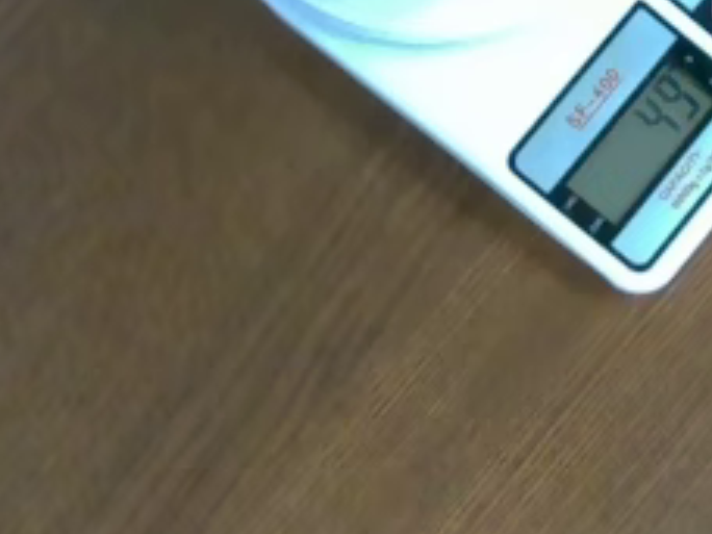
| viewer distance to the point at x=451, y=57 (cm) | 32 |
| viewer distance to the point at x=463, y=310 (cm) | 33 |
| viewer distance to the point at x=285, y=482 (cm) | 33 |
| viewer distance to the point at x=92, y=229 (cm) | 37 |
